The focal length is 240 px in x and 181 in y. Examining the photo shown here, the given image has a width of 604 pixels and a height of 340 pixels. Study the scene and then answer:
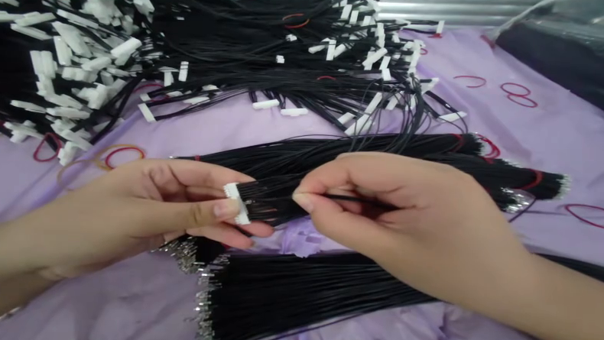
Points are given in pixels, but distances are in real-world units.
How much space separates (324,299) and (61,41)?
0.366 metres

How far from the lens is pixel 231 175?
0.140 metres

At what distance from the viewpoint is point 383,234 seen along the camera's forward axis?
4.38 inches

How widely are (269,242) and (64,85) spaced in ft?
0.972

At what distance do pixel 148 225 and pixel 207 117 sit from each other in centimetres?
20.4

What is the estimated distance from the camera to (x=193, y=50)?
290 millimetres

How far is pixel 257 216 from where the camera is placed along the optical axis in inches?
5.62

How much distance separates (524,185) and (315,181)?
201 millimetres

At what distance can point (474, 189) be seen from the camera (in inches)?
3.93

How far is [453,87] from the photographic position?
1.165 feet

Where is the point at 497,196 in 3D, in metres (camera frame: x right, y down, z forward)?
(0.162, 0.029, 0.227)

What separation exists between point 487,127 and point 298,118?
22.1 centimetres

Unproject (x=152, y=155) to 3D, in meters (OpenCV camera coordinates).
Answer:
(-0.151, -0.020, 0.224)

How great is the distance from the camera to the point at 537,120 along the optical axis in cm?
31.8

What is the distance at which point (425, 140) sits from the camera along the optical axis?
0.228 m

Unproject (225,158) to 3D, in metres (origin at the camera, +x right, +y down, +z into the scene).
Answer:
(-0.068, -0.014, 0.203)

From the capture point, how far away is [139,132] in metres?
0.239
